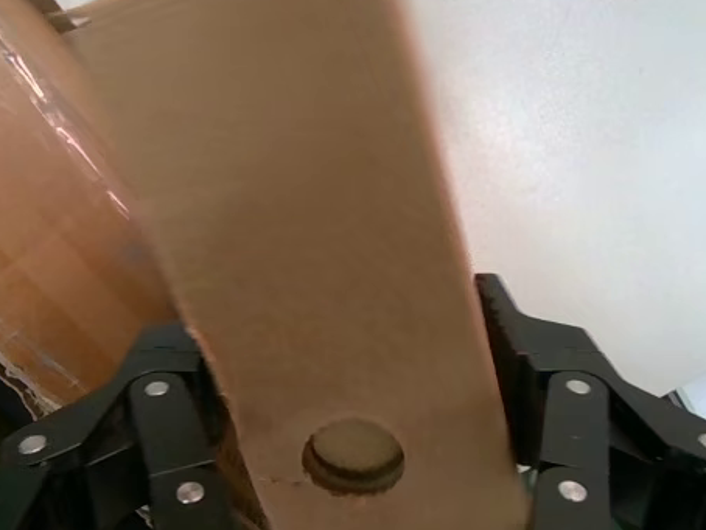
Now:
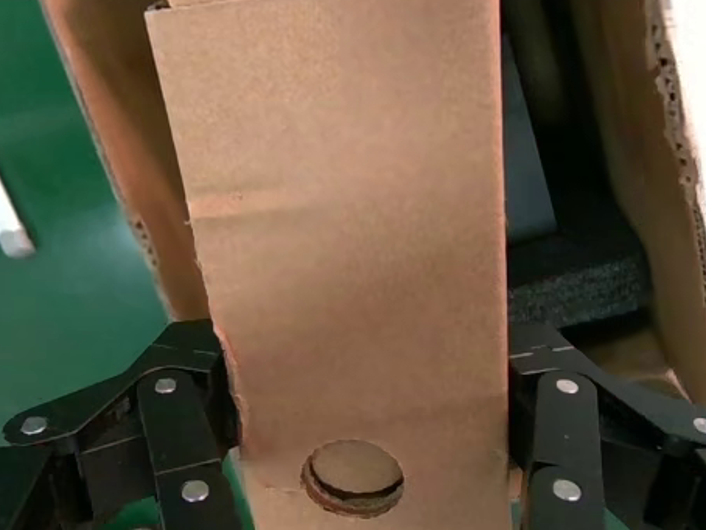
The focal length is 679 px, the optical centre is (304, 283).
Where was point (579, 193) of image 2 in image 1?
hidden
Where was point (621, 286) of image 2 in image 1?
hidden
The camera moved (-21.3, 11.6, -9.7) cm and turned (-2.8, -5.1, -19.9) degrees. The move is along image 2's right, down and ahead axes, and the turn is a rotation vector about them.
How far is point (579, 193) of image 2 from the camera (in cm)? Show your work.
In image 1: hidden, so can't triangulate
Estimated depth ≈ 58.9 cm
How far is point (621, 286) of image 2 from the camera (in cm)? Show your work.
In image 1: hidden, so can't triangulate
Estimated depth ≈ 47.7 cm
